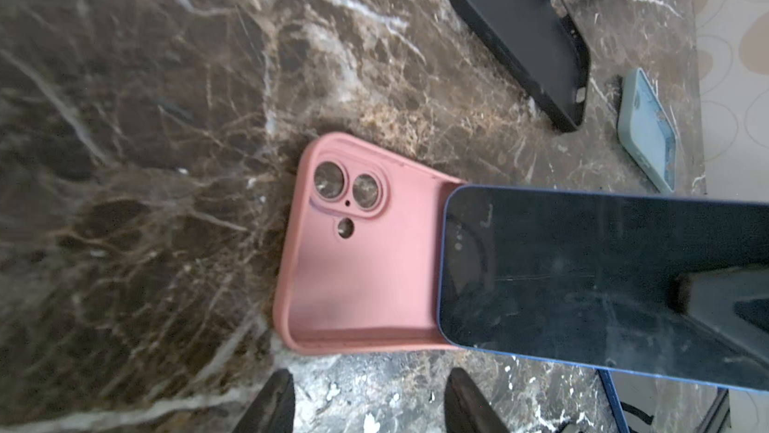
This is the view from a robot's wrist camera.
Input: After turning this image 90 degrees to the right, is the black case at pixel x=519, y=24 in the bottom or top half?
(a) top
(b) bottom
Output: b
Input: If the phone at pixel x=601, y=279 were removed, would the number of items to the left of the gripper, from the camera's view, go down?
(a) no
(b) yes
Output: a
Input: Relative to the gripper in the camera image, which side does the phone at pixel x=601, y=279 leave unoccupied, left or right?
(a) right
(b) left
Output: b
